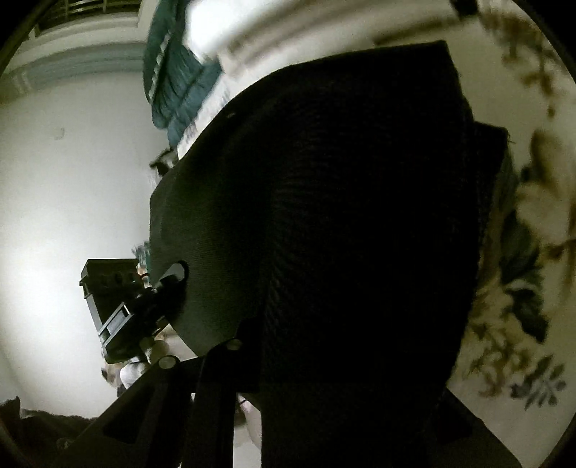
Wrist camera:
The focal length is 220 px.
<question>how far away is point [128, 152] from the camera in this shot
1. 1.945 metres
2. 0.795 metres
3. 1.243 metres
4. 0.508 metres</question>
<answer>3.</answer>
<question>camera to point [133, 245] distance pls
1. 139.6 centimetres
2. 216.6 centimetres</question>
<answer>1.</answer>
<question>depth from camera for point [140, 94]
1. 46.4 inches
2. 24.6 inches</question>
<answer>1.</answer>
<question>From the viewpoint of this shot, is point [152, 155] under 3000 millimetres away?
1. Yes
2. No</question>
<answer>1.</answer>
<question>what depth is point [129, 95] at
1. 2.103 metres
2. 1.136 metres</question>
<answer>2.</answer>
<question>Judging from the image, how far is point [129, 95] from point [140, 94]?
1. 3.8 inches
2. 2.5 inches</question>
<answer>1.</answer>
